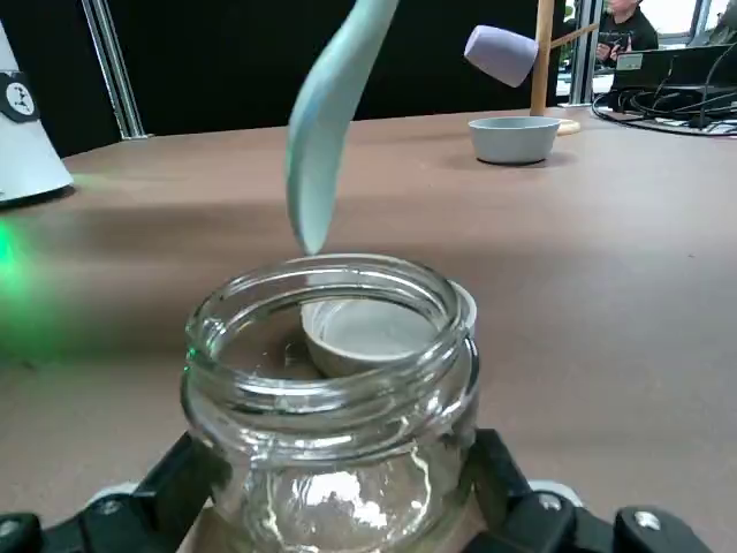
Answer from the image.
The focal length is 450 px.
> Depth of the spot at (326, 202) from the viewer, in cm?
21.1 centimetres
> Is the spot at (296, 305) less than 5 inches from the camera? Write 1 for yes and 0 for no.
0
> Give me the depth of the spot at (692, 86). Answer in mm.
801 millimetres
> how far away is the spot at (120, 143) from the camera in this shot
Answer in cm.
109.6 centimetres
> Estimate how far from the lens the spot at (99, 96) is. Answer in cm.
103.4 centimetres
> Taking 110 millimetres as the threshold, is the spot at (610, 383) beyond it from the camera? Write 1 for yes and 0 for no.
1
